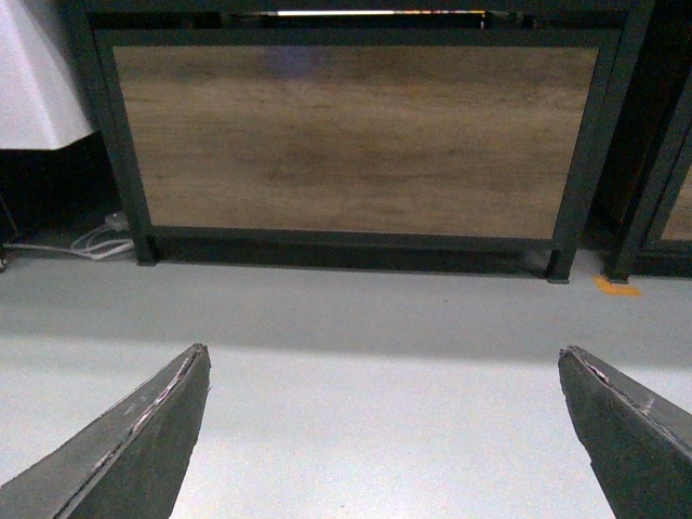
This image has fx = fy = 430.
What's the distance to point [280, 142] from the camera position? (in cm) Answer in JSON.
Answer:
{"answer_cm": 92.3}
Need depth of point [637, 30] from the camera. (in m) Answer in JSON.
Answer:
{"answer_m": 0.782}
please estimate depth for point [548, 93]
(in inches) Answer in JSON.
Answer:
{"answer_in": 32.8}
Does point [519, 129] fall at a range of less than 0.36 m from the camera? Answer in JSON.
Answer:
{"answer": false}
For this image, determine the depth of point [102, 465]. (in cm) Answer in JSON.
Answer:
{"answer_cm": 6.4}
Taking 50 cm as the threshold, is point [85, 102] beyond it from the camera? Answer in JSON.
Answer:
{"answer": true}
